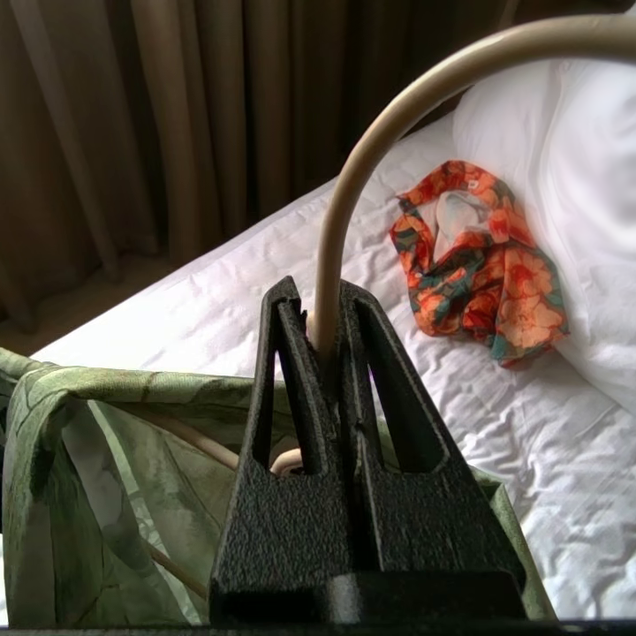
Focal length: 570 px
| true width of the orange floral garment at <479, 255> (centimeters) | 23.7 |
